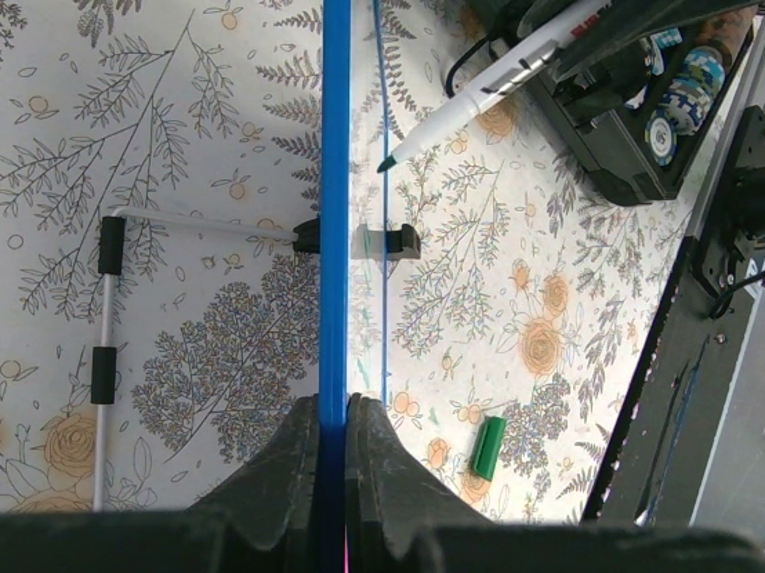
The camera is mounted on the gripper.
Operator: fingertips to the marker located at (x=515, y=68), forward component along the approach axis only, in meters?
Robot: 0.09 meters
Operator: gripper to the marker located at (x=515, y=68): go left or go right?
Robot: Right
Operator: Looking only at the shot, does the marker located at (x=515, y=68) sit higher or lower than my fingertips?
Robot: Higher
